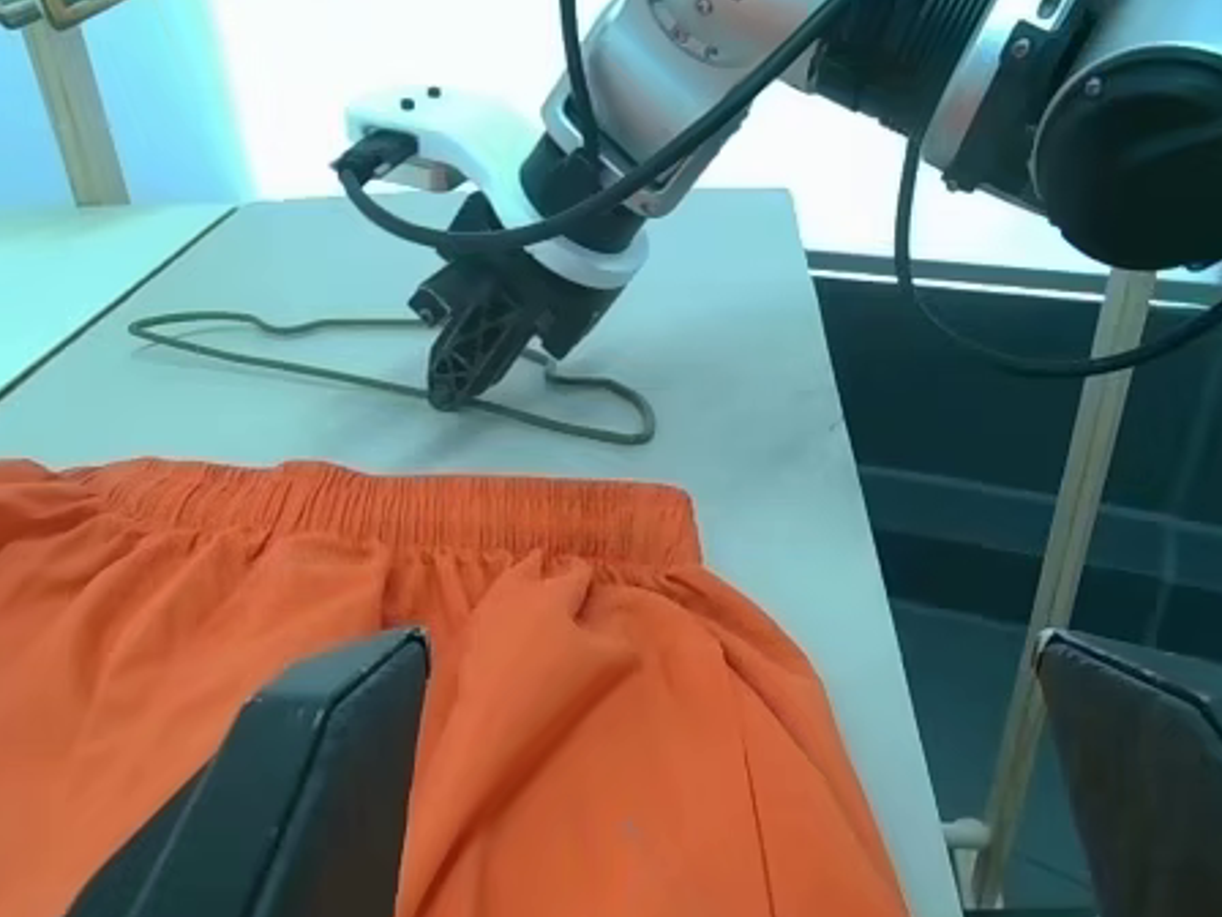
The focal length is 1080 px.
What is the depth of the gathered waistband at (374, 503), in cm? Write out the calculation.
Actual size ≈ 21.0 cm
Edge pixels: (74, 481), (694, 528)
Apparent size = √((694 − 74)² + (528 − 481)²) = 622 px
Depth = focal length × actual size / apparent size = 1080 × 21.0 / 622 = 36.5 cm
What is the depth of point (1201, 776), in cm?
7.6
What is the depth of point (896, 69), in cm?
32.2
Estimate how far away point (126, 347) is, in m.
0.55
